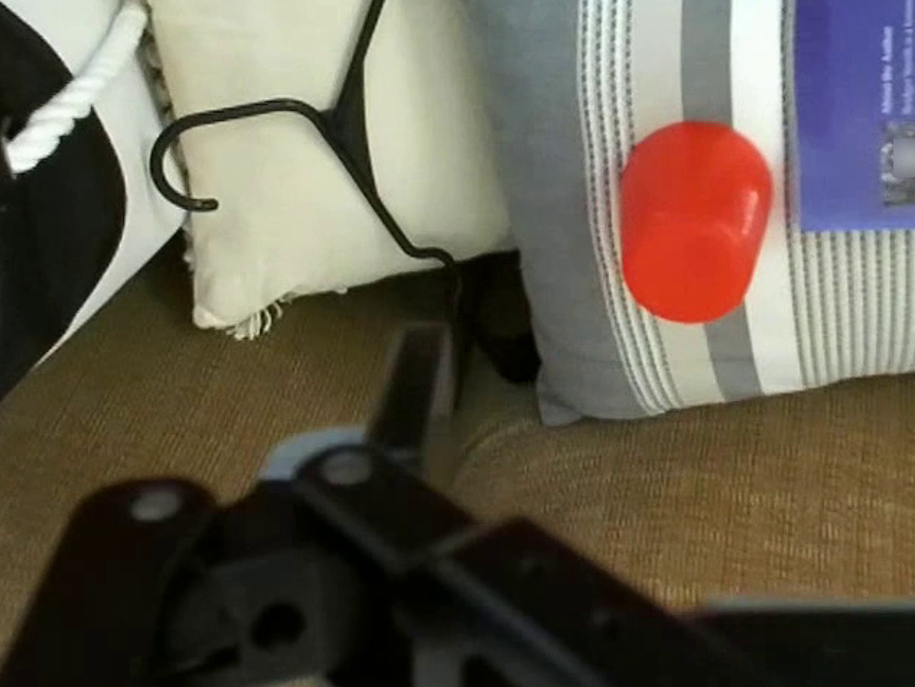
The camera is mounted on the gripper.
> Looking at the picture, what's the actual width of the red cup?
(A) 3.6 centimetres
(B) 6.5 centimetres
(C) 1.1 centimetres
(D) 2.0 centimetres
(B) 6.5 centimetres
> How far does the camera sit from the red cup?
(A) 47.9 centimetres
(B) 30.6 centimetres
(A) 47.9 centimetres
